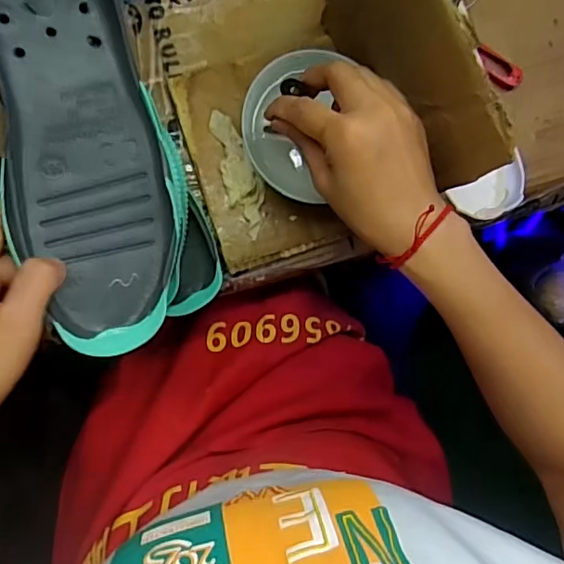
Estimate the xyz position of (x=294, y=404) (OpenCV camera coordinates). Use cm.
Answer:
(1.1, 10.9, 47.7)

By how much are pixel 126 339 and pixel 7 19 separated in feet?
0.634

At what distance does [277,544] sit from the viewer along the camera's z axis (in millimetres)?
260

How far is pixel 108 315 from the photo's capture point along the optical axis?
1.079 feet

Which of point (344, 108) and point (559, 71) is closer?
point (344, 108)

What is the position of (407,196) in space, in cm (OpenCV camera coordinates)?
(7.4, -5.1, 31.2)

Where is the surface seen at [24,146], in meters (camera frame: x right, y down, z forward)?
(-0.145, -0.077, 0.308)

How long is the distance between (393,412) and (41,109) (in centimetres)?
38.5

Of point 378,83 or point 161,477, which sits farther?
point 161,477

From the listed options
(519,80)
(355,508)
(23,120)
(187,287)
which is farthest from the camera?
(519,80)

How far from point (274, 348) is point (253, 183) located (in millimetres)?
153

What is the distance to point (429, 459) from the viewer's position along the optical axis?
494 mm

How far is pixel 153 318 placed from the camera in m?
0.330

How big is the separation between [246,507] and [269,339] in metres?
0.218

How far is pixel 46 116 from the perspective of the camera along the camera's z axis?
313 mm

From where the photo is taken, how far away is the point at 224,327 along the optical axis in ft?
1.628

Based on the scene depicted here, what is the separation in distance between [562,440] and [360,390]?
20.2 centimetres

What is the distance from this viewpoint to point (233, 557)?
0.260 meters

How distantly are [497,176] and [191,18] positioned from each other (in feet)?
0.941

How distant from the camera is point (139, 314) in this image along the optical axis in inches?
13.16

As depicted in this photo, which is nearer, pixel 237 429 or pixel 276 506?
pixel 276 506

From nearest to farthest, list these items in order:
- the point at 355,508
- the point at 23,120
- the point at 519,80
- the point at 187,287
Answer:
the point at 355,508 → the point at 23,120 → the point at 187,287 → the point at 519,80

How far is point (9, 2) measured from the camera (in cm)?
30.5
